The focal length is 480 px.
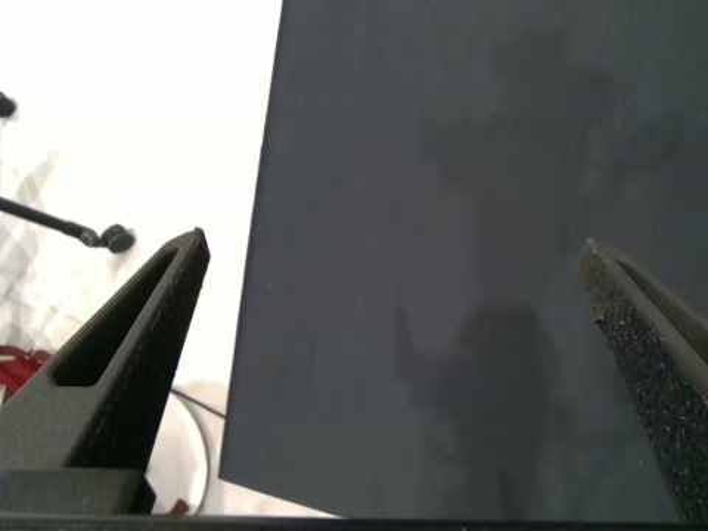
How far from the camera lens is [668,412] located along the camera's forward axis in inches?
3.50

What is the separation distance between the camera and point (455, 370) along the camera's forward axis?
40.8 cm

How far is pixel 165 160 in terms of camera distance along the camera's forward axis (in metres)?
1.42

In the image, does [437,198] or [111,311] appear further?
[437,198]

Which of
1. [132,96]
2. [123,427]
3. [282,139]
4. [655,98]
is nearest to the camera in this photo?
[123,427]

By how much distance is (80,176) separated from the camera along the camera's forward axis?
5.014 ft

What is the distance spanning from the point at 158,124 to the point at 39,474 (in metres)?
1.54

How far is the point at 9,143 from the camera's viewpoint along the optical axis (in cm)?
164.3

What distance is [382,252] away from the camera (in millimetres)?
431

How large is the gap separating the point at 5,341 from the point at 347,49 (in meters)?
1.71

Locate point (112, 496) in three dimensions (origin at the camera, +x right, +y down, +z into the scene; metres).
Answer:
(-0.034, 0.033, 0.067)

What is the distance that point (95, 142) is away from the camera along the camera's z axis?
151.6cm

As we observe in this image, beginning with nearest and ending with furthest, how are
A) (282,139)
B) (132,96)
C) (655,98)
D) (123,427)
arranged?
(123,427) < (655,98) < (282,139) < (132,96)

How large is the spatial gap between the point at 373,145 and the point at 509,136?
11.9cm

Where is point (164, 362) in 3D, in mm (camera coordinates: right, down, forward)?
(-39, 20, 97)

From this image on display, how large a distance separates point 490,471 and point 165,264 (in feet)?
1.20

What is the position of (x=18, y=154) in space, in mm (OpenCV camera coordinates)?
(-1152, -383, 1627)

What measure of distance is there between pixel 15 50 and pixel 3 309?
2.971ft

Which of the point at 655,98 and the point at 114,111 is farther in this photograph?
the point at 114,111

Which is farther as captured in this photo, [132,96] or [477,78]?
[132,96]

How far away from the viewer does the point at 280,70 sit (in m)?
0.47

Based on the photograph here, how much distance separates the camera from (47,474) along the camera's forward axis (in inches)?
2.72

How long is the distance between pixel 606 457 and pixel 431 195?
0.25 m
